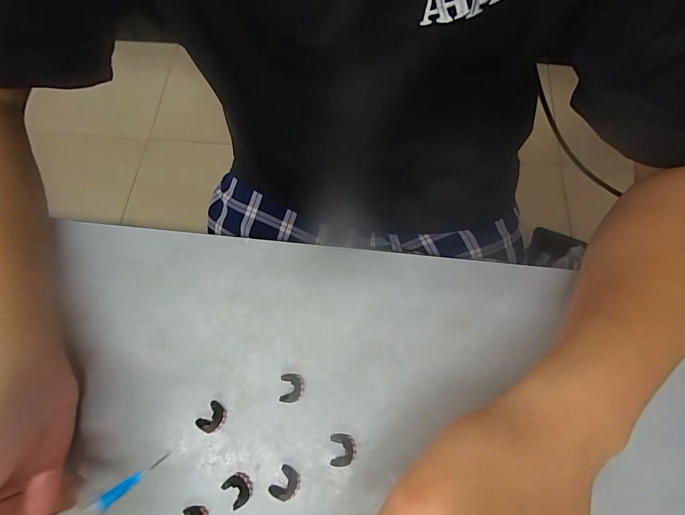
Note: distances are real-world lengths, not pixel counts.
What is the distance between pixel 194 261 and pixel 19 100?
0.628 feet

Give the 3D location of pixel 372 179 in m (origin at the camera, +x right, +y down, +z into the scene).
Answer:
(0.036, -0.092, 0.419)

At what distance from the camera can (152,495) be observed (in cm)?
19.8

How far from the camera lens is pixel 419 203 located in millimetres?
432

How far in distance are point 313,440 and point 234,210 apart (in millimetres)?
327

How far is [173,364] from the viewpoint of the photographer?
22.2cm

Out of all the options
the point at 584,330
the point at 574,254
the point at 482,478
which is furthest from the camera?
the point at 574,254

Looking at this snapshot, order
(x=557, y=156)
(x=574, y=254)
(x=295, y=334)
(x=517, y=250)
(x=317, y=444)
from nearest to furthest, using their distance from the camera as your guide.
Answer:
(x=317, y=444), (x=295, y=334), (x=517, y=250), (x=574, y=254), (x=557, y=156)

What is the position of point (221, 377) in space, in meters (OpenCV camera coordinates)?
(-0.073, 0.073, 0.218)

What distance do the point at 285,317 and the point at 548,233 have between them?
0.942m

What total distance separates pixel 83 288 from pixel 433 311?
0.760 ft

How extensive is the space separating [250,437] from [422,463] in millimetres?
109

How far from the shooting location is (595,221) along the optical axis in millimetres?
991

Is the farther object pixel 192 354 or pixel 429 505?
pixel 192 354

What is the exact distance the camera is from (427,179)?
40.8 cm

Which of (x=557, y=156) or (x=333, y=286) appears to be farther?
(x=557, y=156)

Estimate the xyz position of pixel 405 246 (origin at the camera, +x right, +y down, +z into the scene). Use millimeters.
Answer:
(83, -15, 468)

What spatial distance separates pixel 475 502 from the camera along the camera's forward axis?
0.122 metres

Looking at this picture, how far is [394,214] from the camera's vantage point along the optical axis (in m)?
0.447

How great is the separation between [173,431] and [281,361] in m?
0.072

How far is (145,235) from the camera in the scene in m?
0.254

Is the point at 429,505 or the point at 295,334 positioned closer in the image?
the point at 429,505

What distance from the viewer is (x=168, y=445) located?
207mm
